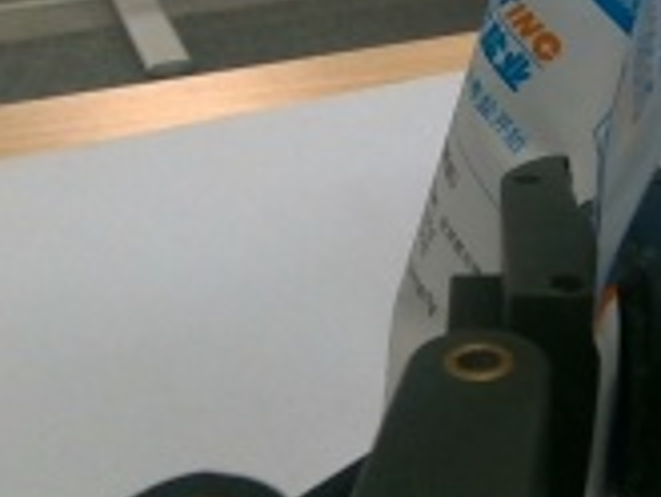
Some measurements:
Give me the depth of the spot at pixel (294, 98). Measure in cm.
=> 35.8 centimeters
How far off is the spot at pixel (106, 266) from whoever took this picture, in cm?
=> 26.6 centimeters
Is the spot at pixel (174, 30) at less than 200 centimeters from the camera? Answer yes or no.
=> yes
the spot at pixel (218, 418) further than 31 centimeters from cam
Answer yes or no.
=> no
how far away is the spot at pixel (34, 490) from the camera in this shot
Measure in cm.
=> 21.5 centimeters
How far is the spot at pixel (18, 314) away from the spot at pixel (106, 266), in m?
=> 0.026 meters
